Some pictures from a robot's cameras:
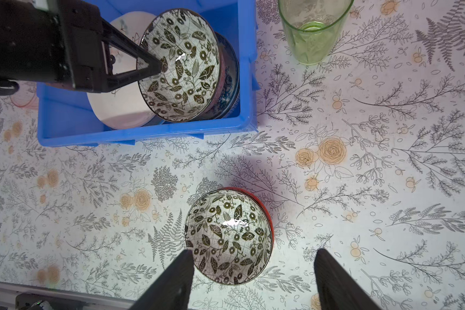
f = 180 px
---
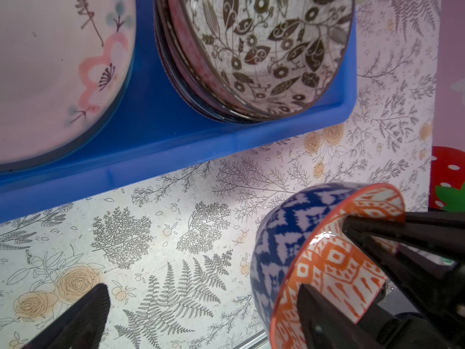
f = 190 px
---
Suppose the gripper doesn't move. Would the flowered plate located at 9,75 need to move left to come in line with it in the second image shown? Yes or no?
no
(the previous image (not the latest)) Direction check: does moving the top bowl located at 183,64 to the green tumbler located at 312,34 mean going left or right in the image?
right
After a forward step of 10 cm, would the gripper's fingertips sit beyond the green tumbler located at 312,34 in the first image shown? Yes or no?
no
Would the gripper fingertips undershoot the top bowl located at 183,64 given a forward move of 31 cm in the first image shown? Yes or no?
no
